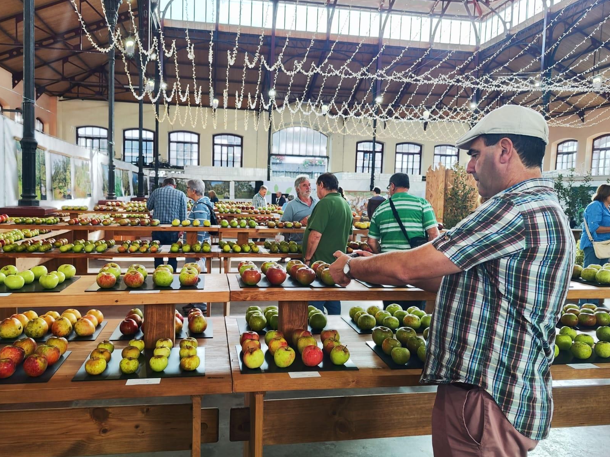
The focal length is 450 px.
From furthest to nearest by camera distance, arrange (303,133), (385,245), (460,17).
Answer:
(303,133) > (460,17) > (385,245)

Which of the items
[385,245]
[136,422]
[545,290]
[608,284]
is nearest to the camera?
[545,290]

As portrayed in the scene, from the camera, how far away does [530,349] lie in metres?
1.43

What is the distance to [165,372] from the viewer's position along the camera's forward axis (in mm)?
2033

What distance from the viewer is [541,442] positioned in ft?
10.1

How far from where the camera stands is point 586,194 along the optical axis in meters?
12.0

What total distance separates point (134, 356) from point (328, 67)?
18757mm

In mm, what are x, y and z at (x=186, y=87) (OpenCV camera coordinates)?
(-5382, -6391, 20271)

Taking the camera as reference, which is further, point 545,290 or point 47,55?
point 47,55

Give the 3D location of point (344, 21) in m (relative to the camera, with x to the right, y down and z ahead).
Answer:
(1.66, -8.70, 18.80)

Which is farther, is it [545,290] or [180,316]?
[180,316]

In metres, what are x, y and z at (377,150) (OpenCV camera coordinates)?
(3.98, -4.27, 24.42)

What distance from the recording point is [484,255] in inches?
54.4

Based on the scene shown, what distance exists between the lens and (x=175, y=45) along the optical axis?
1801cm

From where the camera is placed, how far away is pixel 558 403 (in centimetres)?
250

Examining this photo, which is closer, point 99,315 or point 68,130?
point 99,315

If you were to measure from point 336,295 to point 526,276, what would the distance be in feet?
3.33

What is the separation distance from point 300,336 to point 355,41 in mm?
18042

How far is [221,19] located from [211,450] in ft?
60.9

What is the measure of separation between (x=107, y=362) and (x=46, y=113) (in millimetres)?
19172

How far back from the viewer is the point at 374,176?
1847cm

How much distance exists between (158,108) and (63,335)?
19908mm

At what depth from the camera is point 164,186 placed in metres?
7.04
